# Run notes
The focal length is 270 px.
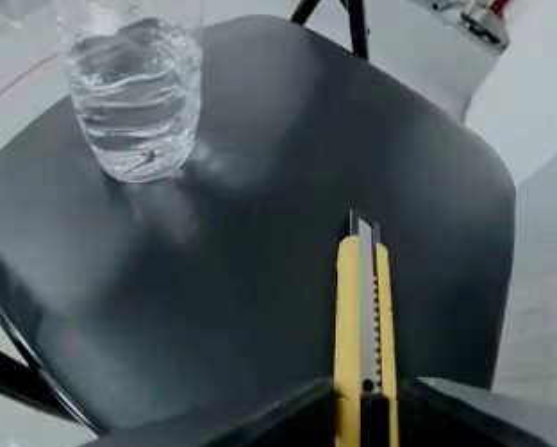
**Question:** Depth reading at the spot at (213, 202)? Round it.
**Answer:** about 0.16 meters

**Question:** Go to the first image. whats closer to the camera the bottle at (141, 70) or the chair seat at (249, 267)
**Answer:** the bottle

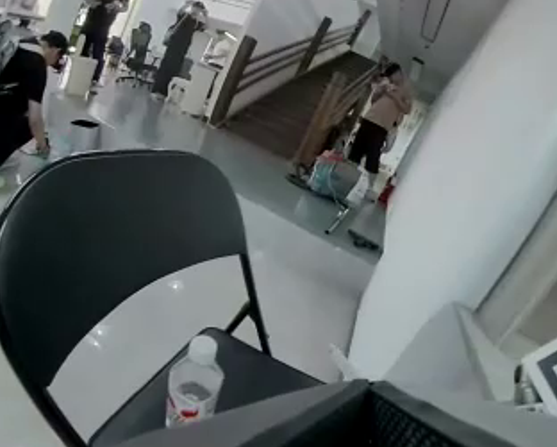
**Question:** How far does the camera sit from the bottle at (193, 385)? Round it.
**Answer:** about 0.32 meters

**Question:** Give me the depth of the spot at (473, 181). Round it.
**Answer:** about 0.63 meters

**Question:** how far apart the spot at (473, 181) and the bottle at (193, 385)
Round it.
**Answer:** about 0.81 meters

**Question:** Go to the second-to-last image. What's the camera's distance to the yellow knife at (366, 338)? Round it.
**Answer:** about 0.11 meters

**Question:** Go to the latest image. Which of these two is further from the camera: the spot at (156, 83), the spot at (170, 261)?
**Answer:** the spot at (156, 83)

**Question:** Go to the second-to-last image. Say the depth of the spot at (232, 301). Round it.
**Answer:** about 0.13 meters

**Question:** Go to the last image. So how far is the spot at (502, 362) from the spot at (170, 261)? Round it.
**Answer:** about 0.56 meters

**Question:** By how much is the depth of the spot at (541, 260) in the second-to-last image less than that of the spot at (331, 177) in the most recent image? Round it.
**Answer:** 2.28 meters

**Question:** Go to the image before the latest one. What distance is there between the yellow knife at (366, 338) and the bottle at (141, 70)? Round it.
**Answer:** about 0.15 meters

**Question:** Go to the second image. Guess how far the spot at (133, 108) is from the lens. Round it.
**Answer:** about 3.04 meters

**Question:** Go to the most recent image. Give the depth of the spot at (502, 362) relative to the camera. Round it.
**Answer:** about 0.30 meters

